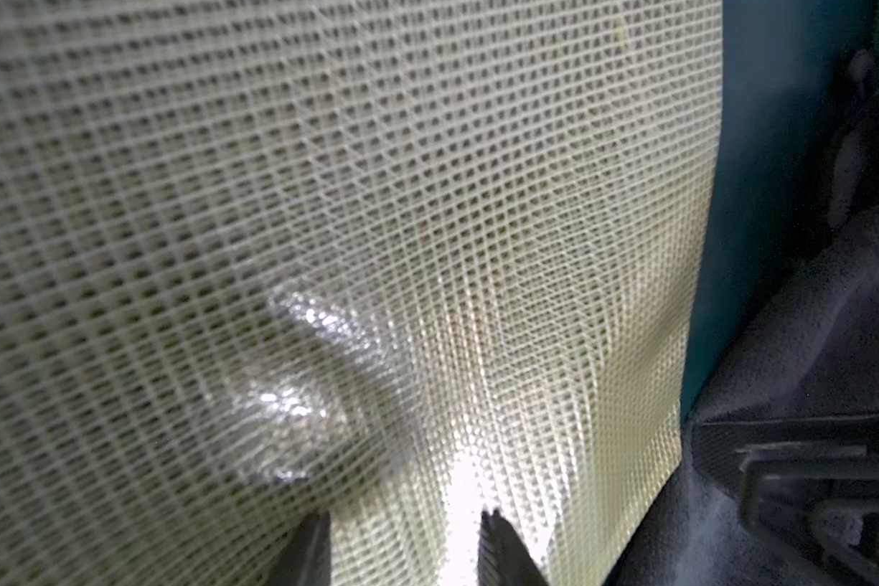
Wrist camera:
Input: the grey cloth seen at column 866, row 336 less than 50 centimetres from the end effector fingertips
Output: Yes
